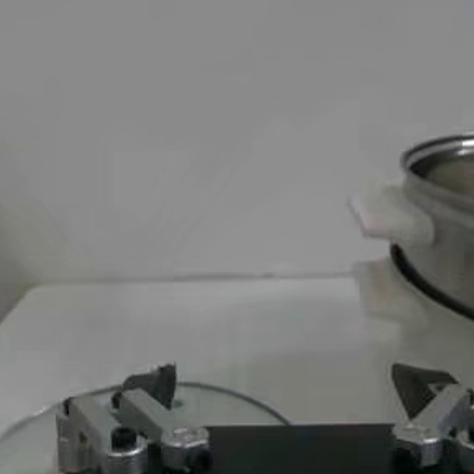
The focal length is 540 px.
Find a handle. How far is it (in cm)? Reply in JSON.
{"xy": [392, 220], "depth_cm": 35.8}
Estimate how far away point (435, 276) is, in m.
0.354
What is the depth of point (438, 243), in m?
0.346
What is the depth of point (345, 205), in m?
0.698
